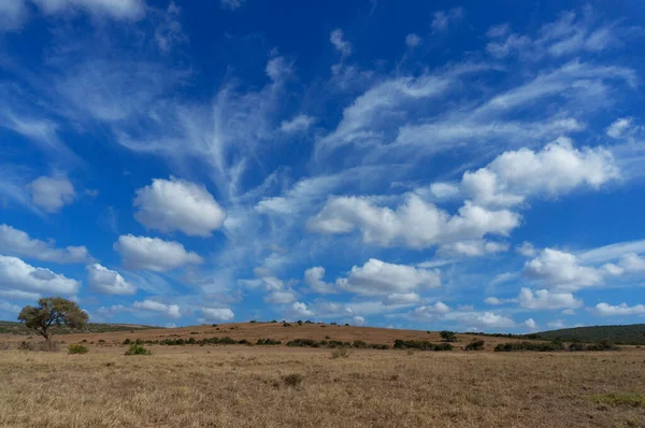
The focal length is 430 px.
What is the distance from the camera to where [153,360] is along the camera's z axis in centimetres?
2780

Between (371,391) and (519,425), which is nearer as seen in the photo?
(519,425)

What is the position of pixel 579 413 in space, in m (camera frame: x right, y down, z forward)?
(7.86, 6.09, 13.12)

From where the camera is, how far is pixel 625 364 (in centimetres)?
2873

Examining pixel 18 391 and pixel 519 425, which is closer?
pixel 519 425

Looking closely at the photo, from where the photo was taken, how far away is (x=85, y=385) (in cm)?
1631

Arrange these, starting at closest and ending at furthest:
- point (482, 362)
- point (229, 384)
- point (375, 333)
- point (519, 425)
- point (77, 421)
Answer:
point (77, 421)
point (519, 425)
point (229, 384)
point (482, 362)
point (375, 333)

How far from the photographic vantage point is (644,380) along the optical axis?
2016cm

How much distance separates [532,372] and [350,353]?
19.4 meters

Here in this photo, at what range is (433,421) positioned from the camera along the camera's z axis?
1143cm

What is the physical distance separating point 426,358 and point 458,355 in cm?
670

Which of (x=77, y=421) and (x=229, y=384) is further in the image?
(x=229, y=384)

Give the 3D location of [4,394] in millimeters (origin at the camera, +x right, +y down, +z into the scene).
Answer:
(-9760, 5533, 13195)

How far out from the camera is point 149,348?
4684 centimetres

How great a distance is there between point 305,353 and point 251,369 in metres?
17.2

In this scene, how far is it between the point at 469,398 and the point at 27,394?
47.2ft

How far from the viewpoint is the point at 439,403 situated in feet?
46.7

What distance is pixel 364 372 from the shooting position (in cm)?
2280

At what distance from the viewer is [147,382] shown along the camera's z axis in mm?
17844

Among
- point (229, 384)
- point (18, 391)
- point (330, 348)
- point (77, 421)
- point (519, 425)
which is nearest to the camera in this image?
point (77, 421)

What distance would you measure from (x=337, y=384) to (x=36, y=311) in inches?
1715

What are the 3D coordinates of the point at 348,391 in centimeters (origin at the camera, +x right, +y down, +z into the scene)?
(101, 680, 1641)

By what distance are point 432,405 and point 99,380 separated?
45.0 ft
